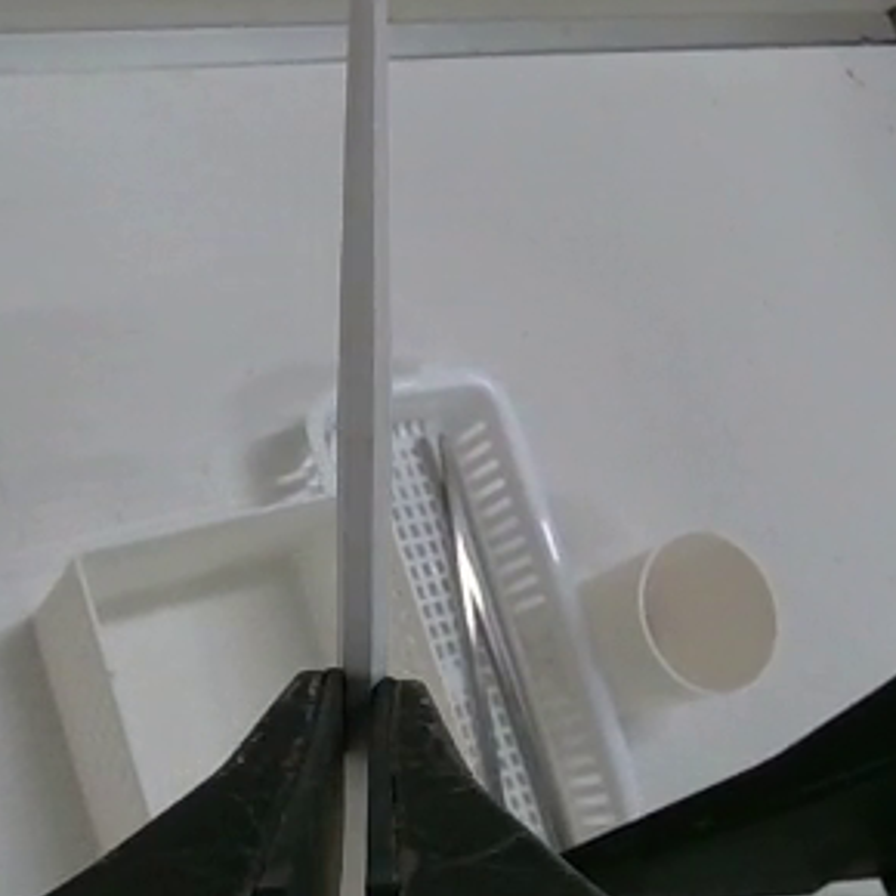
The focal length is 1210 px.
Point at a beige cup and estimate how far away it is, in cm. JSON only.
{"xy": [678, 616], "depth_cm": 60.0}
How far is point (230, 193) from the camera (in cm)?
57.7
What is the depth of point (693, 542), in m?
0.55
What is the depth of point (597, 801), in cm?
55.2
